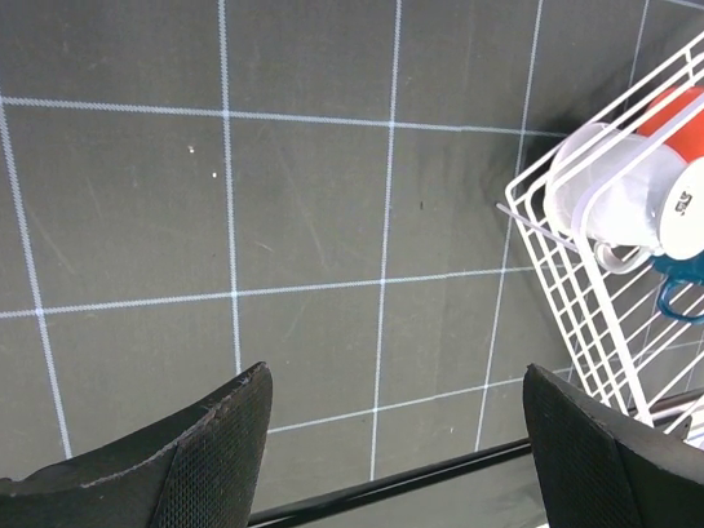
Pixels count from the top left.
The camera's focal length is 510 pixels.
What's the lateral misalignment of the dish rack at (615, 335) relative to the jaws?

right 14.5 cm

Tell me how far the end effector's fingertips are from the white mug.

approx. 23.9 cm

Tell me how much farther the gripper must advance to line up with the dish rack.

approx. 12.5 cm

